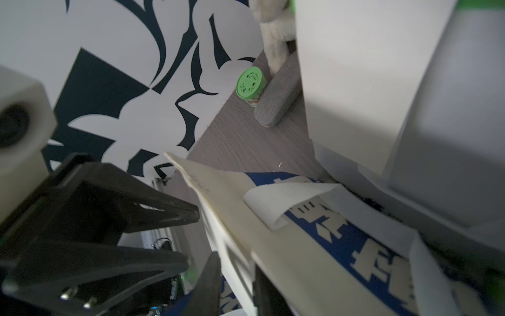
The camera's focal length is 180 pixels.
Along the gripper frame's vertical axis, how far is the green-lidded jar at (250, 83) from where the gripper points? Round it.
Up by 2 inches
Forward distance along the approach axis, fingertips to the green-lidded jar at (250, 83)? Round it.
Around 13 inches
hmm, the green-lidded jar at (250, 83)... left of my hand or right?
Right
